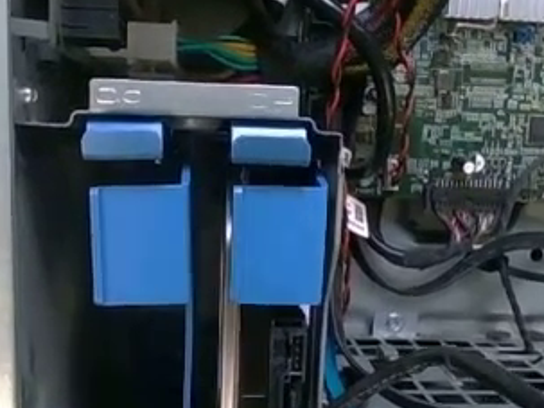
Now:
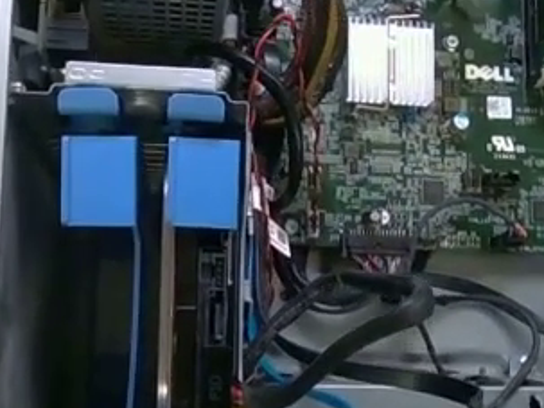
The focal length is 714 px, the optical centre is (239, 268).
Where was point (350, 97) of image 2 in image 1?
[451, 13]
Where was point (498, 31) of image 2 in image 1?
out of view
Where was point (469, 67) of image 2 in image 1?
out of view
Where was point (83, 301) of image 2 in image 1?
hidden
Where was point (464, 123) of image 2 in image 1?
out of view
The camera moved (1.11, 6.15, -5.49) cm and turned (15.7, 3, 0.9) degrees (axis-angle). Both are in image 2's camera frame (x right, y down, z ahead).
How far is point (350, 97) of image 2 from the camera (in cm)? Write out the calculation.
Same point in image 1: (451, 13)
Lens distortion: small
With the camera's turn undone = (451, 13) rotated by (-15.7, -3, -0.9) degrees = (398, 218)
Parallax in y = 218 - 97 = 121 px
Pixels from centre = 218 - 268 = -50 px
Depth = (focal length × move down - pixels from centre × move ahead) / parallax = (714 × 6.15 - (-50) × (-5.49)) / 121 = (4391.1 - 274.5) / 121 = 4116.6 / 121 = 34.0 cm
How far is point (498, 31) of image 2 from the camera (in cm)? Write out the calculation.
Same point in image 1: out of view, so can't triangulate
Depth by eye ≈ 36.5 cm
